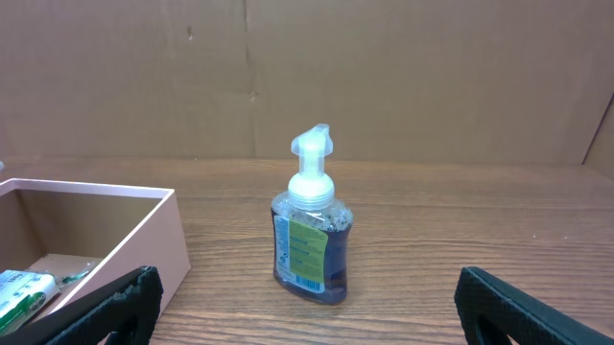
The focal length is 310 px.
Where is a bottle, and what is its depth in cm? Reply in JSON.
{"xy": [312, 217], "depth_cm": 27.6}
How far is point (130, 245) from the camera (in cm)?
24.4
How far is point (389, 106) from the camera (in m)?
0.585
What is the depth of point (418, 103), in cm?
58.0
